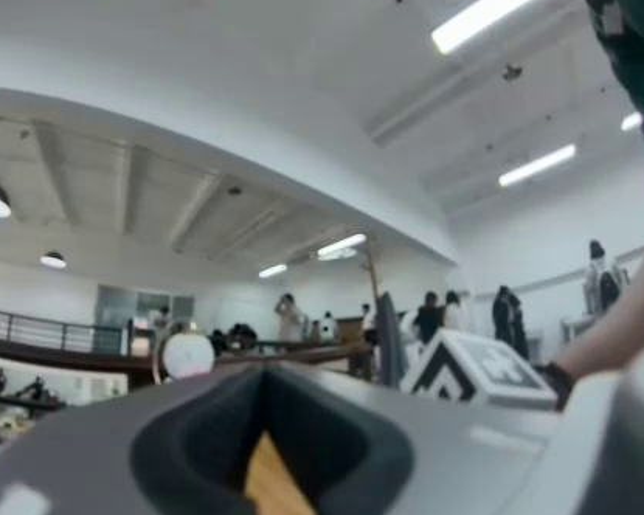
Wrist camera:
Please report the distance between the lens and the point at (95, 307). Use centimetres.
395
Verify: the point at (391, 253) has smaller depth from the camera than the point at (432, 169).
No.
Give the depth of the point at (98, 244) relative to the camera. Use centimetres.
417
